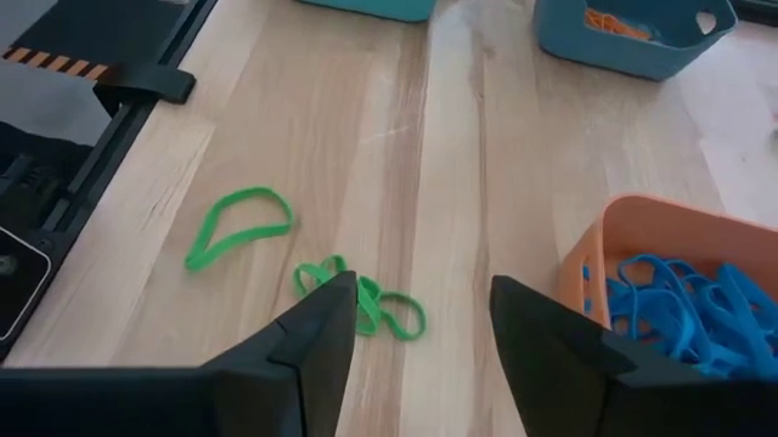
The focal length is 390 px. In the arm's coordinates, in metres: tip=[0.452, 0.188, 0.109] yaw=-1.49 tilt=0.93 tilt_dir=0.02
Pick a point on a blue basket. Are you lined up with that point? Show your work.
Blue basket: pixel (654, 58)
Spot straight below the gripper: (392, 370)
Gap right in the picture: about 0.226 m
Gap up in the picture: about 0.256 m
Picture right, in the arm's axes = (cos(yaw), sin(yaw)) = (cos(-1.49), sin(-1.49)) = (0.081, -0.997)
Picture up, in the arm's axes = (-sin(yaw), cos(yaw)) = (0.997, 0.081)
Move = gap right * picture right + gap up * picture up = 0.226 * (0.081, -0.997) + 0.256 * (0.997, 0.081) = (0.274, -0.205) m
Goal = tip + move = (0.452, 0.188) + (0.274, -0.205) = (0.726, -0.017) m
Length of the move = sqrt(0.274^2 + (-0.205)^2) = 0.342 m
Lined up (within 0.02 m)? 0.342 >= 0.02, so no
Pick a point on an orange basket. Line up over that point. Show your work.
Orange basket: pixel (644, 225)
Spot straight below the gripper: (392, 370)
Gap right in the picture: about 0.138 m
Gap up in the picture: about 0.072 m
Picture right, in the arm's axes = (cos(yaw), sin(yaw)) = (cos(-1.49), sin(-1.49)) = (0.081, -0.997)
Picture up, in the arm's axes = (-sin(yaw), cos(yaw)) = (0.997, 0.081)
Move = gap right * picture right + gap up * picture up = 0.138 * (0.081, -0.997) + 0.072 * (0.997, 0.081) = (0.083, -0.132) m
Goal = tip + move = (0.452, 0.188) + (0.083, -0.132) = (0.535, 0.056) m
Length of the move = sqrt(0.083^2 + (-0.132)^2) = 0.156 m
Lined up before the move (within 0.02 m)? 0.156 >= 0.02, so no
